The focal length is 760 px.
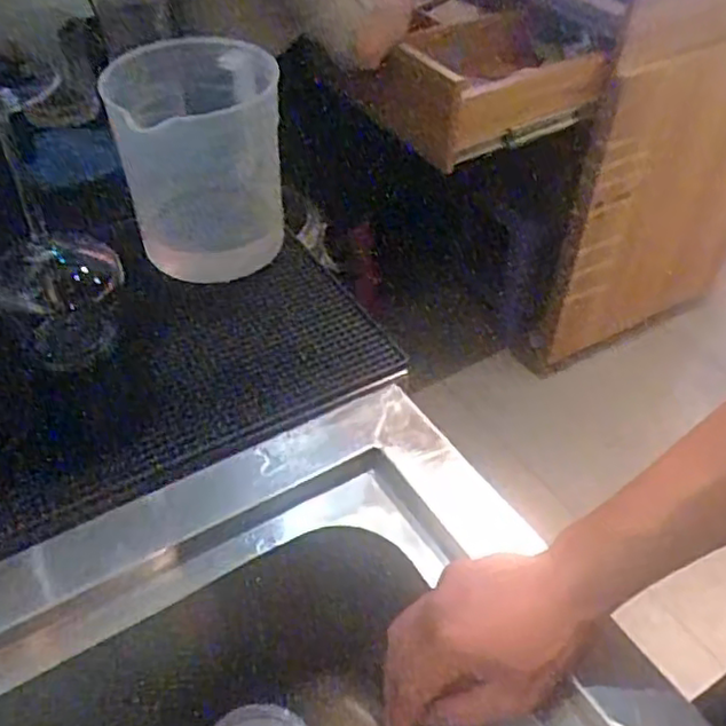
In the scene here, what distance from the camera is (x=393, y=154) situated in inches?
46.79

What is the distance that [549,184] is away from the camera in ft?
4.66

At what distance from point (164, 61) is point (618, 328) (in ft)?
4.65

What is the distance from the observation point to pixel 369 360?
0.63 metres

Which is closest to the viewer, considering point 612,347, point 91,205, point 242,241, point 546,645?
point 546,645

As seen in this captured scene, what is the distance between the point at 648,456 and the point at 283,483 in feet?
5.85

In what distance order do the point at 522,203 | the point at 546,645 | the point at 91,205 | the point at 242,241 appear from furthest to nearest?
1. the point at 522,203
2. the point at 242,241
3. the point at 91,205
4. the point at 546,645

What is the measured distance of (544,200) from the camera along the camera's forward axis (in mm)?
1447

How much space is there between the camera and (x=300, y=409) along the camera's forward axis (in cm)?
58.8

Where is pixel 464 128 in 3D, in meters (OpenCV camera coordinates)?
(0.164, -0.379, 1.230)

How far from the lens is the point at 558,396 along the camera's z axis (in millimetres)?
1911

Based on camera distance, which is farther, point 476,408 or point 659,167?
point 476,408

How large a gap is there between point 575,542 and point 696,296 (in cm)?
164.1

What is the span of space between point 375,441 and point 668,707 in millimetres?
249

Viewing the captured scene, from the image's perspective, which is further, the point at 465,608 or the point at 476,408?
the point at 476,408

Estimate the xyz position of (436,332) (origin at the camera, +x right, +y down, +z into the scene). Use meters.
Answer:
(0.165, -0.068, 1.701)

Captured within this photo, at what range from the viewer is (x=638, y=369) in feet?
6.49

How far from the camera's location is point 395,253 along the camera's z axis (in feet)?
4.81

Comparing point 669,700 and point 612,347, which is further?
point 612,347

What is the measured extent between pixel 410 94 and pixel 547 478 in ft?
4.21

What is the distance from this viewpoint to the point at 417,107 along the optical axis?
112.9 cm

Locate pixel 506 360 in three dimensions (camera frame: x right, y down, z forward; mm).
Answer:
(346, -7, 1833)

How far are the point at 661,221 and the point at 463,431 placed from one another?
71.8 cm
